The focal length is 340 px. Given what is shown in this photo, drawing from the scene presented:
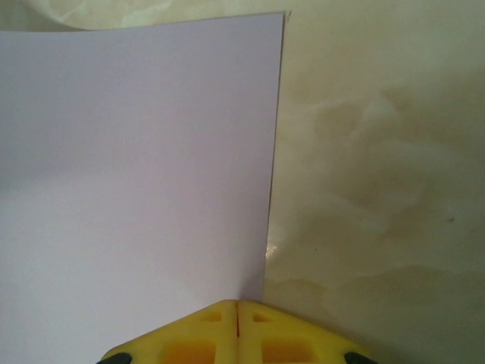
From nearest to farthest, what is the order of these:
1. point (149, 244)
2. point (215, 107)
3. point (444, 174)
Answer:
point (444, 174)
point (215, 107)
point (149, 244)

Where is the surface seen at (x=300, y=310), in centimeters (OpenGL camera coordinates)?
(1.4, -3.1, -8.1)

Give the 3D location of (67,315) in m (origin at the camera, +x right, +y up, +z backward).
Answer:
(-0.074, -0.057, -0.138)

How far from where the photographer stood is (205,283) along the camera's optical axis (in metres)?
0.099

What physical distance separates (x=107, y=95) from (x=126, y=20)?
0.079 feet

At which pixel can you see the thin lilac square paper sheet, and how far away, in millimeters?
(116,154), 110 millimeters

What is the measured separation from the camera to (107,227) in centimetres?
11.8

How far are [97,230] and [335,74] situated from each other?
0.098m

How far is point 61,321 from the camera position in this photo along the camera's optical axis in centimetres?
14.1

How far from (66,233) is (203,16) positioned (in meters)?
0.098

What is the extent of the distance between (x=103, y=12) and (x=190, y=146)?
51mm

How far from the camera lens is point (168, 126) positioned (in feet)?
0.311

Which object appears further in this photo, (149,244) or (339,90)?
(149,244)

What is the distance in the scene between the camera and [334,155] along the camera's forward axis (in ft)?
0.225

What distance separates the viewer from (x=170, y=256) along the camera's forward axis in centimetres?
10.5

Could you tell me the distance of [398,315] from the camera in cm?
6.7

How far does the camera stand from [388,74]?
6.0cm
